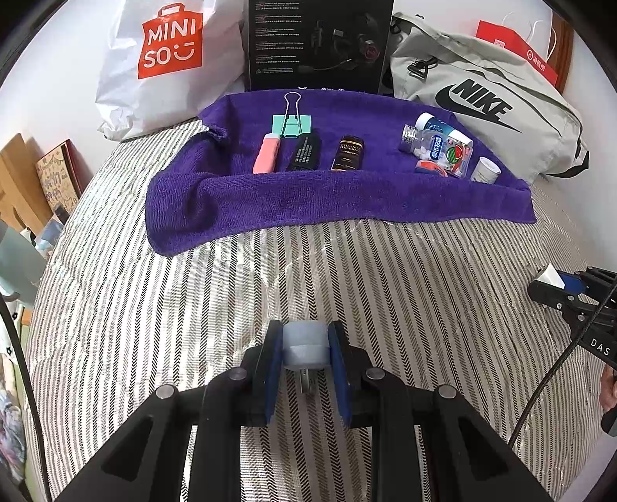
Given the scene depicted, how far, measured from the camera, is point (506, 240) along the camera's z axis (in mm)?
178

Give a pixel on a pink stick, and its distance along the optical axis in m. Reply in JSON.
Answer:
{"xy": [266, 152], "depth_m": 0.198}

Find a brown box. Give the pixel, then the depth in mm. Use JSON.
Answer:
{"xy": [348, 152], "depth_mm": 206}

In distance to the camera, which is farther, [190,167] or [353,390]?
[190,167]

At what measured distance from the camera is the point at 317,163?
198mm

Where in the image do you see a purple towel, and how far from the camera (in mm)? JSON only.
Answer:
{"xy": [309, 203], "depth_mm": 158}

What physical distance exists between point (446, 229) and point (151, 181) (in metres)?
0.224

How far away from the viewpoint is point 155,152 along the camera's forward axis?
239 millimetres

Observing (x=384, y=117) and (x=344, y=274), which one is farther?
(x=384, y=117)

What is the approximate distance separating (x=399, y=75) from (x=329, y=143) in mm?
236

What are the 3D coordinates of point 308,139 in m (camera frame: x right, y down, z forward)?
(0.000, -0.110, 0.217)

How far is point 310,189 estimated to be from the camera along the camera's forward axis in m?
0.150

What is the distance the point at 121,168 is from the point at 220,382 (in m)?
0.306

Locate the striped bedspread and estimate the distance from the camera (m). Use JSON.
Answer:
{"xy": [270, 277], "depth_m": 0.144}

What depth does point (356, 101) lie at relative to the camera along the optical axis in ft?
0.913

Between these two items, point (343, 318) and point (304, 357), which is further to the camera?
point (343, 318)

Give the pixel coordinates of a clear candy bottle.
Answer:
(440, 149)

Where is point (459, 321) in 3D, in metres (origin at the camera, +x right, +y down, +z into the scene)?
(0.099, 0.044, 0.129)

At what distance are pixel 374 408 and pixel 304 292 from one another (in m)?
0.085

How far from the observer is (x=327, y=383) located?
0.108 meters

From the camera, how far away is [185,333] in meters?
0.119

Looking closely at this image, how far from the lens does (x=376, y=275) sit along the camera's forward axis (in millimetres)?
148

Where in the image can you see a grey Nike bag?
[484,106]
